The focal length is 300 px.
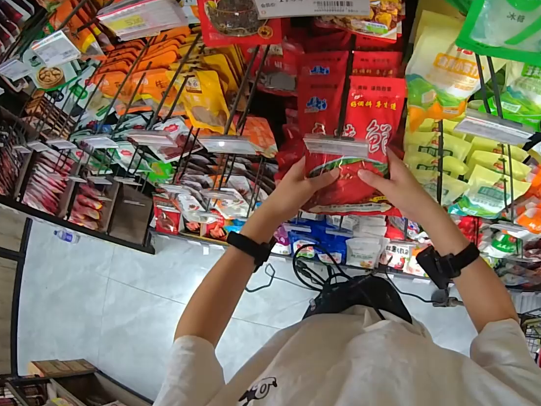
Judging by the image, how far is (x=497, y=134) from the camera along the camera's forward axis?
0.24m

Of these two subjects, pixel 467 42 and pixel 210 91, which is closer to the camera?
pixel 467 42

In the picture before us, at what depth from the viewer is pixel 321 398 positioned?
0.747 ft

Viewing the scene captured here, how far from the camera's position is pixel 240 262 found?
413 millimetres

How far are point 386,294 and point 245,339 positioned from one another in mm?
1072

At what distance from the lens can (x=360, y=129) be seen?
43.4 cm

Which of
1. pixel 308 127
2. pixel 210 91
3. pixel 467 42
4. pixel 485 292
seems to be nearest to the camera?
pixel 467 42

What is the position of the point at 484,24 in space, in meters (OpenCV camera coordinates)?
(0.187, -0.169, 0.186)

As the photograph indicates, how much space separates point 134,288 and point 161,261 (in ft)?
0.80

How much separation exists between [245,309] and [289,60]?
3.953ft

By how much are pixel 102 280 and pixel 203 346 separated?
1707mm

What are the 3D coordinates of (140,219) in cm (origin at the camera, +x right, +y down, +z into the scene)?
(-76.1, 8.7, 164.3)

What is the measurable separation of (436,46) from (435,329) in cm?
133.9

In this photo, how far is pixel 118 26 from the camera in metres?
0.22

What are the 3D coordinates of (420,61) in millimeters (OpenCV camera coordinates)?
(218, -218, 376)

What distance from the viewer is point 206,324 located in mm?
374

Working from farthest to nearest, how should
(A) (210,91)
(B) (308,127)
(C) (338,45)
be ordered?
(A) (210,91) > (C) (338,45) > (B) (308,127)

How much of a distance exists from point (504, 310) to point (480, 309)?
0.118ft

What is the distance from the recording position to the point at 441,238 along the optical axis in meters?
0.38

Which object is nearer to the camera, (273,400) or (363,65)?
(273,400)

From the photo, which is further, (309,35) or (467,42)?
(309,35)

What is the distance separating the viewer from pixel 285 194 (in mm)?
442

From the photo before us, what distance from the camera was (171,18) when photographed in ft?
0.69
